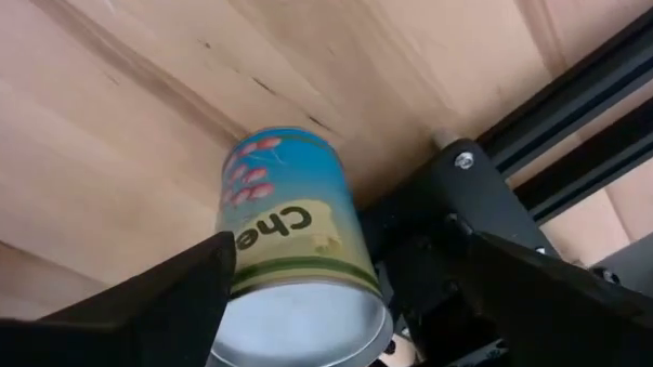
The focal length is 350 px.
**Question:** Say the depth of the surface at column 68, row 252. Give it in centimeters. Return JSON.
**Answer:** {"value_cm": 20.5}

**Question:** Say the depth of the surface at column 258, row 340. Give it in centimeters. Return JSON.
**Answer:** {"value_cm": 12.3}

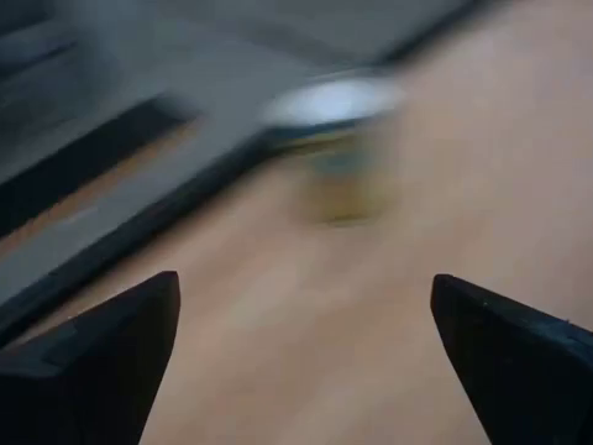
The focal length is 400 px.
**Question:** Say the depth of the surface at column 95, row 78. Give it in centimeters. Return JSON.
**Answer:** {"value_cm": 240.8}

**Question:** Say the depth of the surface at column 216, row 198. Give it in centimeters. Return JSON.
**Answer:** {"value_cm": 35.8}

